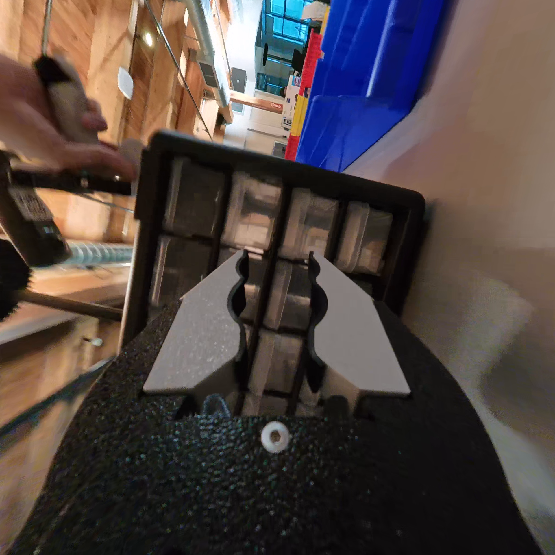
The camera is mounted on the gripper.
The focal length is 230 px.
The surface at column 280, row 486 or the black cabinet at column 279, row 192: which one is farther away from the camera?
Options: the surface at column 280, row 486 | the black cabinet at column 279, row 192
the black cabinet at column 279, row 192
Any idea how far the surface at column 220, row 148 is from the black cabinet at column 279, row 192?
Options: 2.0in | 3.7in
2.0in
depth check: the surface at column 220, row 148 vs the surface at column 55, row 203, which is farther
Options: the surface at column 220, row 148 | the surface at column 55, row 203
the surface at column 55, row 203
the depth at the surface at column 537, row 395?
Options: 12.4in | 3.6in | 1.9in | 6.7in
3.6in
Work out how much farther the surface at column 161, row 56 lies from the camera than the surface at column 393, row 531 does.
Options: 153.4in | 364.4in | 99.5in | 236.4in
153.4in
